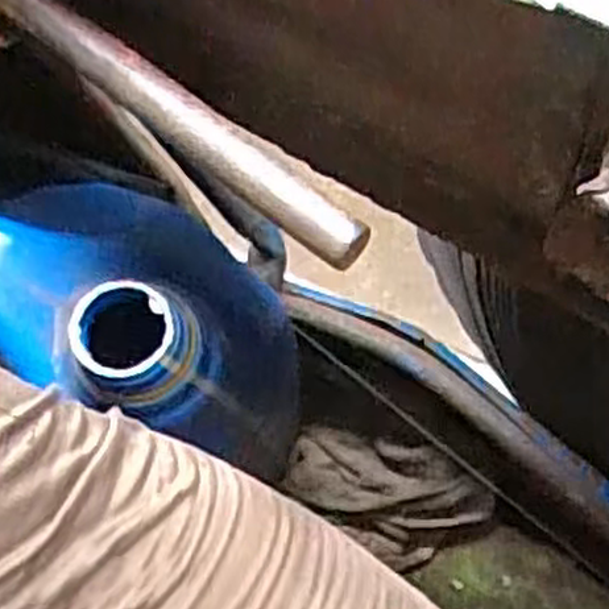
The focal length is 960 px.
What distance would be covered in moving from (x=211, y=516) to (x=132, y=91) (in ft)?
0.411

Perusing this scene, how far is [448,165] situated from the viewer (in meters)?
0.329

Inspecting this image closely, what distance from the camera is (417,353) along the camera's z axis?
1.733 ft

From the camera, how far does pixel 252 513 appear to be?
0.963 feet

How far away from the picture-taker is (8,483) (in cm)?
25.3

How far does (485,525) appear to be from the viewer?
63.9 centimetres

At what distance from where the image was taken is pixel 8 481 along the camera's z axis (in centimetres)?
25.3

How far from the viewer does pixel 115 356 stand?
363mm

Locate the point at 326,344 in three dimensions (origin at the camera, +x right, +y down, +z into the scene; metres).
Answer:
(0.013, 0.023, 0.543)

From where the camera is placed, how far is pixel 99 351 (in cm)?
36.3

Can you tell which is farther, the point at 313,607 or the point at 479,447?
the point at 479,447

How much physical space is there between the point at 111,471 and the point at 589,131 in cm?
16.9

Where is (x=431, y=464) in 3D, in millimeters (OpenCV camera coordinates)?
(83, 104, 614)

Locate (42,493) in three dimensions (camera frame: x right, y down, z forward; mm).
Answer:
(-67, 50, 260)

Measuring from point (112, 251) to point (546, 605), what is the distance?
41.1 cm

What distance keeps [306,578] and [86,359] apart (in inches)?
4.81

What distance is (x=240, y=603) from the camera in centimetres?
28.4

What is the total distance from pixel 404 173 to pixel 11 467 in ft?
0.555

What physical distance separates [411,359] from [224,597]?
26.4 cm
